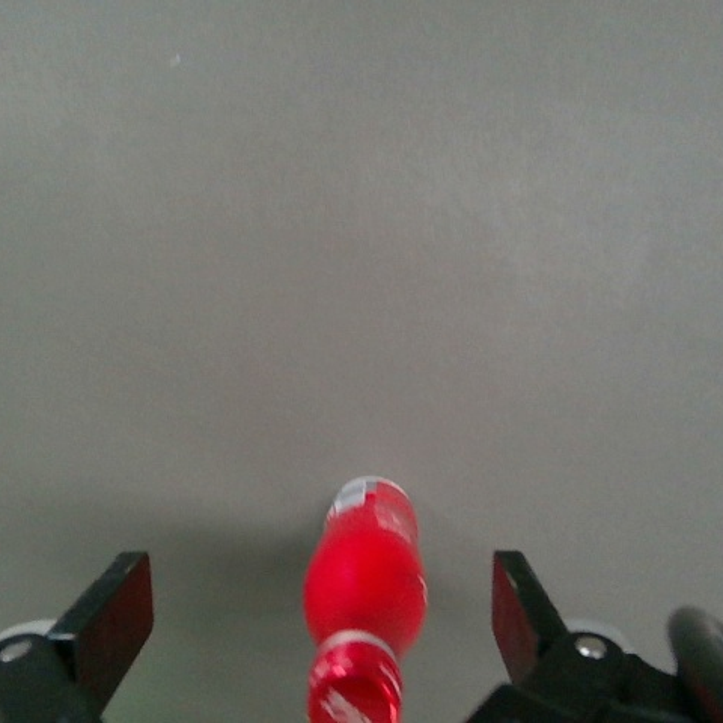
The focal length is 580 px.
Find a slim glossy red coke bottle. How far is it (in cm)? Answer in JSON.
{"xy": [363, 580], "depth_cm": 20.6}
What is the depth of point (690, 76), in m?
0.336
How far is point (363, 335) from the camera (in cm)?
34.7
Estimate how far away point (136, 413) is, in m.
0.353
